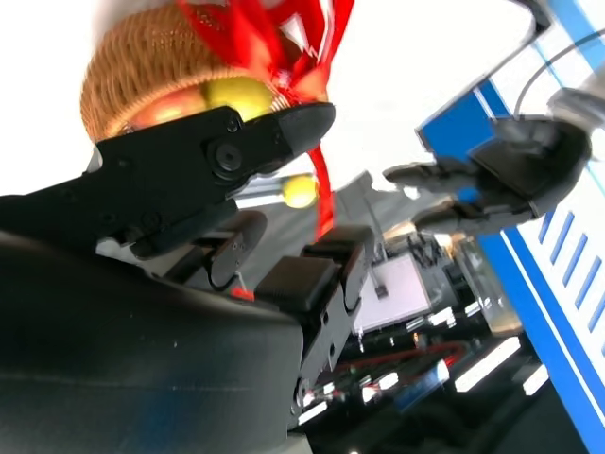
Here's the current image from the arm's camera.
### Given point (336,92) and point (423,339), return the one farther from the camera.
point (423,339)

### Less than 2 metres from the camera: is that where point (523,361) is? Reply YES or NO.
NO

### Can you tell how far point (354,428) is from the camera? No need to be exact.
4.1 metres

